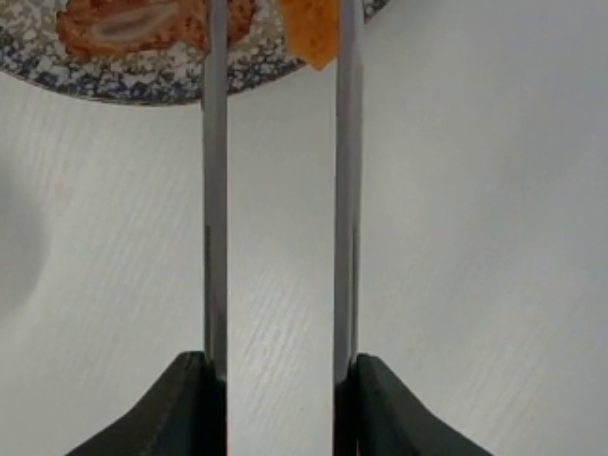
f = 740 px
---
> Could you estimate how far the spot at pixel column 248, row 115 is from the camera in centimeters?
32.3
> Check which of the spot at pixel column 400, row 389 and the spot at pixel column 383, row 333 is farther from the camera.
spot at pixel column 383, row 333
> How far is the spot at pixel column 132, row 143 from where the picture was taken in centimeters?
32.6
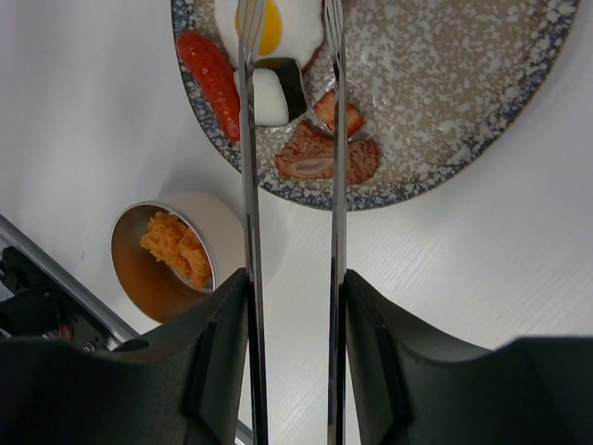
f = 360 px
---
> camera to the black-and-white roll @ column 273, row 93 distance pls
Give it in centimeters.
24.5
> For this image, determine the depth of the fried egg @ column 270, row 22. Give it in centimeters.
24.6
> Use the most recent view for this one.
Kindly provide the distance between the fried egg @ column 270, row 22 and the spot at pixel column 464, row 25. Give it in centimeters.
12.6
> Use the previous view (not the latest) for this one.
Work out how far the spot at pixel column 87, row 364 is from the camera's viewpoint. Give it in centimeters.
34.7
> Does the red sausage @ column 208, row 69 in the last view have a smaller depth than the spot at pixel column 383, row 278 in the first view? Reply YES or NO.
YES.
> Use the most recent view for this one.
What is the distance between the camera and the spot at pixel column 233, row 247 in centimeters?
31.3
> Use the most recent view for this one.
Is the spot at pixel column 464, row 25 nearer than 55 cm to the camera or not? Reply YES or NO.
YES.
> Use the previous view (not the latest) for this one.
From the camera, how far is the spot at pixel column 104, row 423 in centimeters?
35.3
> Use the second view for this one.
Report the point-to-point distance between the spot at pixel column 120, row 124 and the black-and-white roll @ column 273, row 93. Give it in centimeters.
20.2
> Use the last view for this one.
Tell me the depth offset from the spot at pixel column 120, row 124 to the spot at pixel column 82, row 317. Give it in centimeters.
10.4
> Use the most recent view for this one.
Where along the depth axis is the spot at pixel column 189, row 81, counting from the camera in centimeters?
29.7
